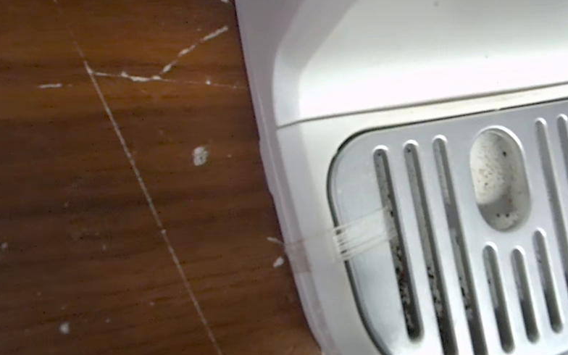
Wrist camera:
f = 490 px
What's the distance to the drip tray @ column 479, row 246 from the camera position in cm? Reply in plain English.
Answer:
The drip tray @ column 479, row 246 sits 13.2 centimetres from the camera.
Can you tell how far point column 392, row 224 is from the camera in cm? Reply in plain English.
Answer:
In camera coordinates, point column 392, row 224 has a depth of 12.9 centimetres.
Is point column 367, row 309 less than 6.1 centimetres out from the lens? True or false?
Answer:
False
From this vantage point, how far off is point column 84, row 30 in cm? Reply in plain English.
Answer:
The estimated depth of point column 84, row 30 from the camera is 13.8 centimetres.
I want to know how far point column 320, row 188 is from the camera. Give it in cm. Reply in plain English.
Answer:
Point column 320, row 188 has a depth from the camera of 12.5 centimetres.
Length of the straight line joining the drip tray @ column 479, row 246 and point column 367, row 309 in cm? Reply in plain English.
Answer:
A straight line from the drip tray @ column 479, row 246 to point column 367, row 309 would be 3.7 centimetres long.
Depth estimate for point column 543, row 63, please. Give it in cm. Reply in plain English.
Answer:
Looking through the camera, point column 543, row 63 is about 13.5 centimetres away.
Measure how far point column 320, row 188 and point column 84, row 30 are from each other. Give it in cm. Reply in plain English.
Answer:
As the crow flies, point column 320, row 188 to point column 84, row 30 is 7.2 centimetres.
